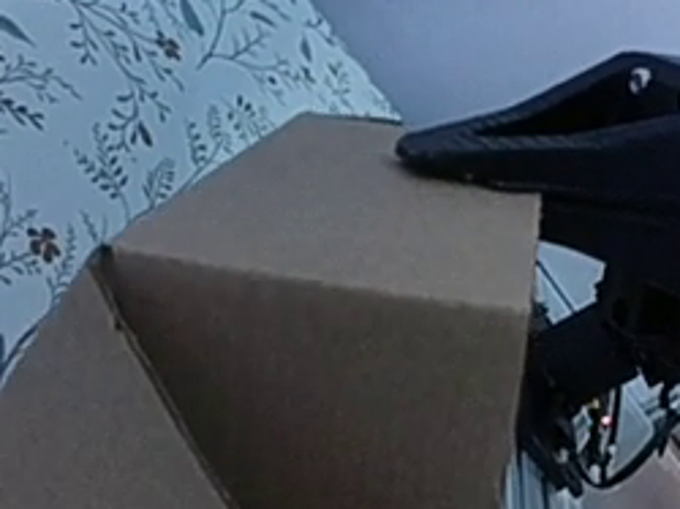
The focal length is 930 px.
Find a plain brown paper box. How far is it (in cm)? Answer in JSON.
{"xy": [327, 303], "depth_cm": 11.6}
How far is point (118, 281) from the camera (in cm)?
12.1
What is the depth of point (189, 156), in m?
0.401
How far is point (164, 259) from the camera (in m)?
0.120
